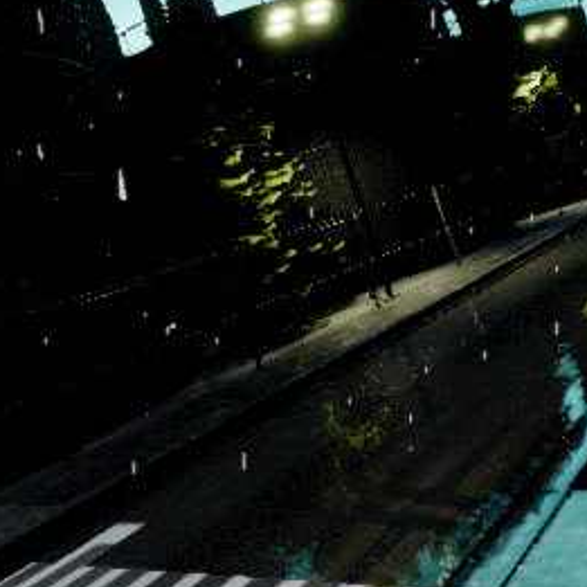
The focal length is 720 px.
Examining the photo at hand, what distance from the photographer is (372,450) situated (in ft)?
31.4

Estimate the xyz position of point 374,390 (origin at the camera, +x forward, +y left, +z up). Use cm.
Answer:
(1276, -148, -165)

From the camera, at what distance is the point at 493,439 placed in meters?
8.33

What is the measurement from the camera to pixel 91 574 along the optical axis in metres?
8.97

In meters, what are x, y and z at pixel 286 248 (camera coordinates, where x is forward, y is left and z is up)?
(25.99, 0.12, 1.69)

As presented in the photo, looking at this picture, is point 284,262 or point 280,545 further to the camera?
point 284,262

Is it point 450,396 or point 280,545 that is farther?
point 450,396

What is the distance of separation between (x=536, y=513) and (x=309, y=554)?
8.14 feet

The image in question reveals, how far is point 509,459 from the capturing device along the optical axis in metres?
7.60

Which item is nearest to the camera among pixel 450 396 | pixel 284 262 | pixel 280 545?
pixel 280 545

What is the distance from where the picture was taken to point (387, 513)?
24.4 feet

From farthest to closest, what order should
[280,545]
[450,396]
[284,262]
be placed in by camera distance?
[284,262], [450,396], [280,545]

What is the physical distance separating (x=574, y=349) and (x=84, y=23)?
17.4 metres

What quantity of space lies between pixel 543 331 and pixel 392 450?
473cm

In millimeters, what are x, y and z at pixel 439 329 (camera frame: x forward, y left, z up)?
(16169, -3369, -777)

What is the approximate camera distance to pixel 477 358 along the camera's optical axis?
40.4ft

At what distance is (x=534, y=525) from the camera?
5473 mm

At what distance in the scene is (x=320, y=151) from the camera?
28561 mm

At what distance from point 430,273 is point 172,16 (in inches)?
534

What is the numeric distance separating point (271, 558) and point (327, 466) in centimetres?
226

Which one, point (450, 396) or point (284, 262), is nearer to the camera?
point (450, 396)

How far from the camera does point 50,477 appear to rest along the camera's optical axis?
14.6m

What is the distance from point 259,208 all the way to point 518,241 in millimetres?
10893
